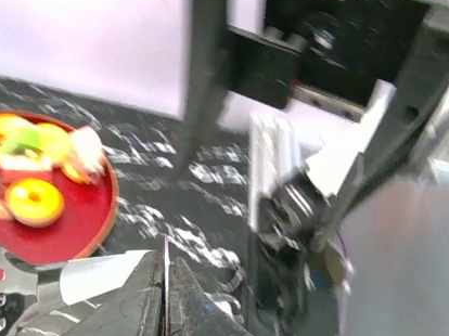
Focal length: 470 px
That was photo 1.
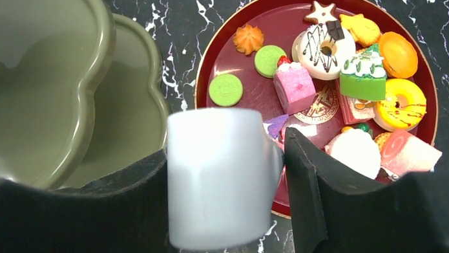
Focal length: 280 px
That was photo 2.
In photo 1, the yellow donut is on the left.
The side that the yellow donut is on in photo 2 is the right.
